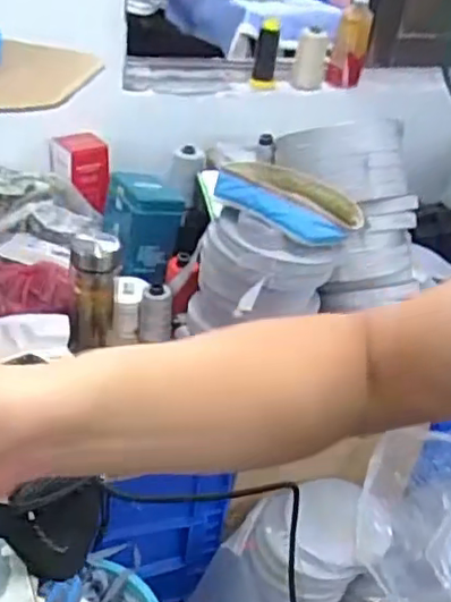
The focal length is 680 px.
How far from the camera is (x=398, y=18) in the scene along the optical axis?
1.81 metres

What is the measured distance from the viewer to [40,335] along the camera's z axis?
101.2 cm

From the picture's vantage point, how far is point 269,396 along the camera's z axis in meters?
0.37

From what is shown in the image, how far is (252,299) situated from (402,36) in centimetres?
121.5

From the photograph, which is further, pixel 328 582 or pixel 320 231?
pixel 328 582

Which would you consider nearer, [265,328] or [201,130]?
[265,328]

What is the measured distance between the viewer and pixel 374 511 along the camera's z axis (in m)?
1.15

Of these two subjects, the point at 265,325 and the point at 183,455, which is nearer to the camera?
the point at 183,455

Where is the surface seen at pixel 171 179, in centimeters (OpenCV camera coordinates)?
(-10.5, -23.3, 135.1)

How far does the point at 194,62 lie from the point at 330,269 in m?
0.80

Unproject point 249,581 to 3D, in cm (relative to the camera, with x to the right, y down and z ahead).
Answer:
(4.1, 46.9, 110.1)

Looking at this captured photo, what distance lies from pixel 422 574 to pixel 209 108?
1.05 meters

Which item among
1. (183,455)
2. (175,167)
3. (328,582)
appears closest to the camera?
(183,455)

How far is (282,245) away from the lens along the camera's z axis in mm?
971

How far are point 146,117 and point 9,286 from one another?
54.4 cm

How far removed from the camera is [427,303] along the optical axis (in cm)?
38.8

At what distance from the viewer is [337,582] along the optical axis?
1083 millimetres

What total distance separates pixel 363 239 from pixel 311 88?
675mm

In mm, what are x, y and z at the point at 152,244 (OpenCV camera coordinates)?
(-129, -98, 1210)

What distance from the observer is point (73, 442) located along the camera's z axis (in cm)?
29.6

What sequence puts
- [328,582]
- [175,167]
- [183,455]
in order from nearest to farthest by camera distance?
[183,455], [328,582], [175,167]

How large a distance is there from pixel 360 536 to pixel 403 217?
539 mm

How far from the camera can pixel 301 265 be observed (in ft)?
3.23
